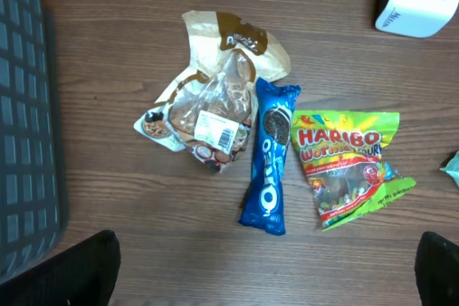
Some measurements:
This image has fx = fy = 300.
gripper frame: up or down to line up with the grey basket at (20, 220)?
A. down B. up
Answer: A
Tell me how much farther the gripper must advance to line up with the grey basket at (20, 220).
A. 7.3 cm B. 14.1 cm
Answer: B
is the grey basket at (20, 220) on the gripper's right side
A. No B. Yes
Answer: A
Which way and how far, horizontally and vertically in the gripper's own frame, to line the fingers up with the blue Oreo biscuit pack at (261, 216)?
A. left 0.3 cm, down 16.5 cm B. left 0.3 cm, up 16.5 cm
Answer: A
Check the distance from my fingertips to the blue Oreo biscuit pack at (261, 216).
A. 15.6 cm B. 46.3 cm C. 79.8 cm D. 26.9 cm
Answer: D
